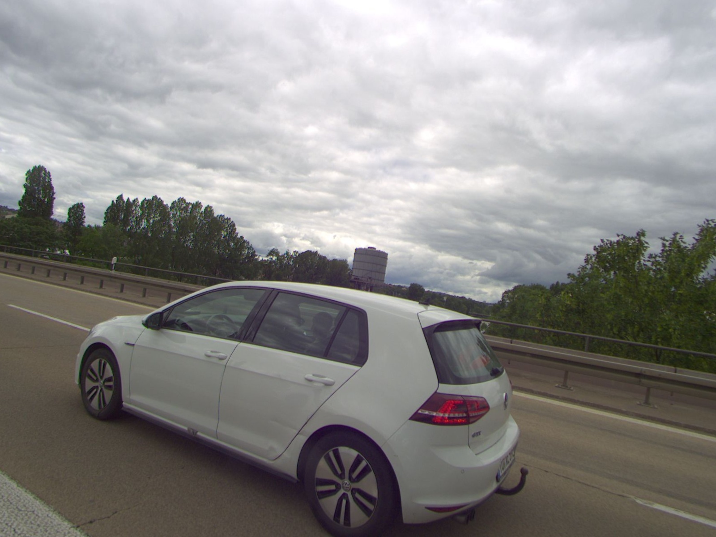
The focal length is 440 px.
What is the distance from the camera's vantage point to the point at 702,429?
6.80m

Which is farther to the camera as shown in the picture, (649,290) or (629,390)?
(649,290)

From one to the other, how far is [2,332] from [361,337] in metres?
6.98

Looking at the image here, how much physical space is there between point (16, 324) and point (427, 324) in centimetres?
833

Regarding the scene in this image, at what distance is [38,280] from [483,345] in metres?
19.8

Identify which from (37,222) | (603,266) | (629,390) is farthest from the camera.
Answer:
(37,222)

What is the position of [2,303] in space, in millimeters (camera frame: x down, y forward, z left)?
(770, 10001, 8201)

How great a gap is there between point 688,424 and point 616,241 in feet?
20.2

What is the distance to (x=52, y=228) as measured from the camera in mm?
78742

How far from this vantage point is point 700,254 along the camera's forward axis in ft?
30.1

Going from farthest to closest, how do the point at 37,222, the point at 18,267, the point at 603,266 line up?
the point at 37,222, the point at 18,267, the point at 603,266

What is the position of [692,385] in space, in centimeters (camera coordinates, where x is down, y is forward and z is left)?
(188, 737, -555)

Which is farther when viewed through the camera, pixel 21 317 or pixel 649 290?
pixel 649 290

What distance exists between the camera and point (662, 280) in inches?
385

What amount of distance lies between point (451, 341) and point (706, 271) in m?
9.51

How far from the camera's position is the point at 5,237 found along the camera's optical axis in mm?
71393

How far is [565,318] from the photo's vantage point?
11.0m

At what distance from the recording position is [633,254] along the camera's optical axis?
10692 mm

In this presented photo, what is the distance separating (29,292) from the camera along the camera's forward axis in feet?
42.7

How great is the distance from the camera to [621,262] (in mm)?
11549

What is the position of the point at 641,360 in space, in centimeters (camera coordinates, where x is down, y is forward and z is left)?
(190, 952, -606)

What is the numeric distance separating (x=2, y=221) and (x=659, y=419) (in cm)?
9160

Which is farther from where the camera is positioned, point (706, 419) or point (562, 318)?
point (562, 318)
